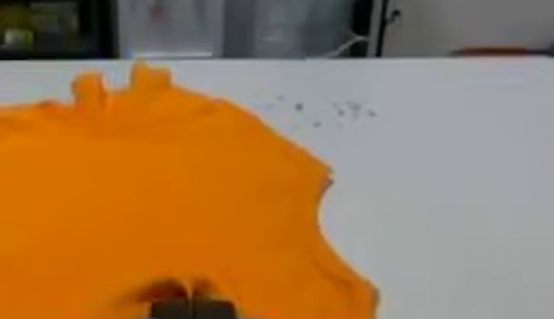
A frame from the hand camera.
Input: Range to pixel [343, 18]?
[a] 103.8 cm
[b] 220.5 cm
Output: [b]
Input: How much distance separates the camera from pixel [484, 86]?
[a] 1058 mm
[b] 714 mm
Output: [b]
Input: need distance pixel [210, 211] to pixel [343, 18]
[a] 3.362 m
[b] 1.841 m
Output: [b]
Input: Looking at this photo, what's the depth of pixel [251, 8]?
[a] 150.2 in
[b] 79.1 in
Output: [b]
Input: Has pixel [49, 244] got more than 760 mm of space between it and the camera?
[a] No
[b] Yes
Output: [a]
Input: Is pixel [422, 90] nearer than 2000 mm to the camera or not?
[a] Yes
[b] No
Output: [a]
